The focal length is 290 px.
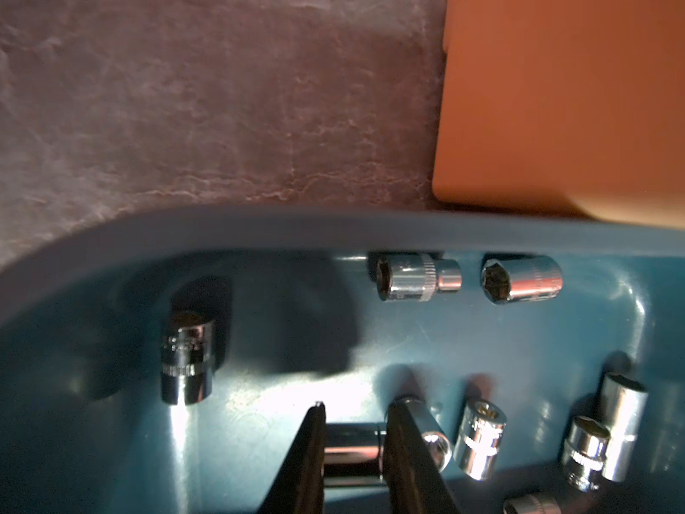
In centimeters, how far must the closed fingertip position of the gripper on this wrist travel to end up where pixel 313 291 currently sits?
4.3

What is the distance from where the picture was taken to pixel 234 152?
99 mm

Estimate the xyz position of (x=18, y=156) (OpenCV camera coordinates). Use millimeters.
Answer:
(-95, -28, 90)

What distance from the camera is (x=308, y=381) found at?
0.12 meters

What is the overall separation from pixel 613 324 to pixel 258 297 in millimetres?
174

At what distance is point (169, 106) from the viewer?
94mm

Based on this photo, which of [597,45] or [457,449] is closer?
[597,45]

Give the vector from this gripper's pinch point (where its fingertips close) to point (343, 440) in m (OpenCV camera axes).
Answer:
(-0.005, 0.004, -0.004)

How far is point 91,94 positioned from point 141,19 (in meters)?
0.03

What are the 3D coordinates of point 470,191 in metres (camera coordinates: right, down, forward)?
(0.039, -0.018, 0.085)

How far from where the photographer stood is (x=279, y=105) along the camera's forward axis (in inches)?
3.89

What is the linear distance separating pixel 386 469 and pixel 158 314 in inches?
3.37

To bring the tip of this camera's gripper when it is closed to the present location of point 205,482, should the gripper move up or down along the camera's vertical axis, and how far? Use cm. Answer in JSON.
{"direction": "down", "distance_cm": 3.3}

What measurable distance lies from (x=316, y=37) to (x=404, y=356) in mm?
117

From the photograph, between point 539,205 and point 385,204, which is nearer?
point 539,205

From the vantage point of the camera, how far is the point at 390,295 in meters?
0.10

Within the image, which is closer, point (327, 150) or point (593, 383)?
point (327, 150)

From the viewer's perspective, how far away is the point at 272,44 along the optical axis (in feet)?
0.31

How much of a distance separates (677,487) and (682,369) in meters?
0.06

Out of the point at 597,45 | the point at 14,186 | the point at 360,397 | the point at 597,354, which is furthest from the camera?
the point at 597,354

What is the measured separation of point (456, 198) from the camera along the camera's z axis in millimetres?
95

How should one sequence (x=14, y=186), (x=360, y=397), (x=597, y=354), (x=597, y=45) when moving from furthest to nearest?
1. (x=597, y=354)
2. (x=360, y=397)
3. (x=14, y=186)
4. (x=597, y=45)

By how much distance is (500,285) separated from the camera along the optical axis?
0.11 meters

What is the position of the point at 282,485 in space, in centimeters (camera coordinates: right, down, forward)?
(-1.3, 4.7, 6.4)

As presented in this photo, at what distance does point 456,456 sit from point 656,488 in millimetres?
116

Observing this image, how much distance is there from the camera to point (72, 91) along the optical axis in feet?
0.29

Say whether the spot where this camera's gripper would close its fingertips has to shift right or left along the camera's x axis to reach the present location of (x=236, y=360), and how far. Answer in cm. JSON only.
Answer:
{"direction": "left", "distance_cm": 4.4}
